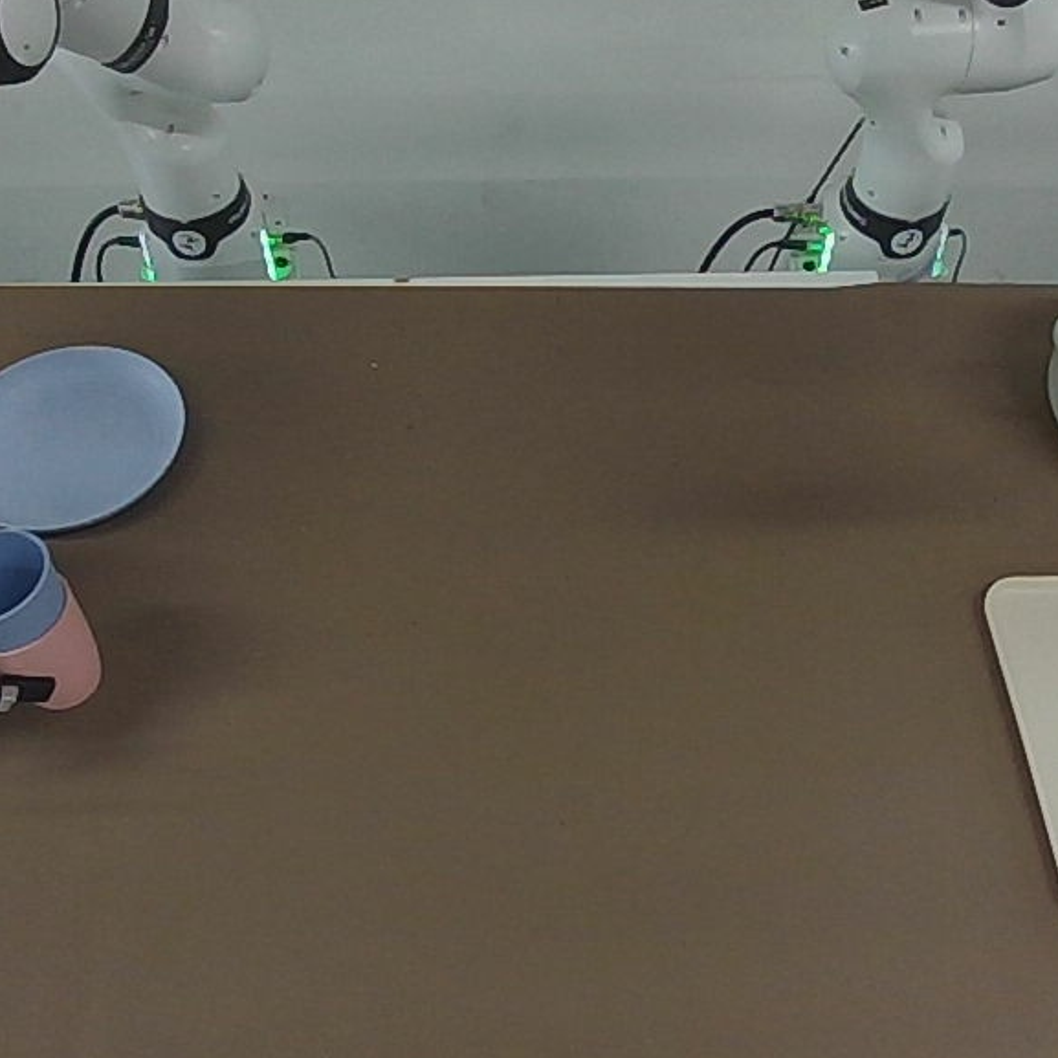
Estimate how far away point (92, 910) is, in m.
0.850
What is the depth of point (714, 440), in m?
1.126
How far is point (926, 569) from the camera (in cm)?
104.1
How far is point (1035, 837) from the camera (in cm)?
89.2
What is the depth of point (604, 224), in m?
1.981
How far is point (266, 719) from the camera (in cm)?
94.4
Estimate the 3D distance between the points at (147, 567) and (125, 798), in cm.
22.0
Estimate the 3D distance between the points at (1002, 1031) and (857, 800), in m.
0.190
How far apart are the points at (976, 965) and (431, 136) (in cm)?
145.1
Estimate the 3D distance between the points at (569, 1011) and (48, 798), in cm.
44.5
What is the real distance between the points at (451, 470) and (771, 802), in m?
0.433
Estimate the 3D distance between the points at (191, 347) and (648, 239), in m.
1.043
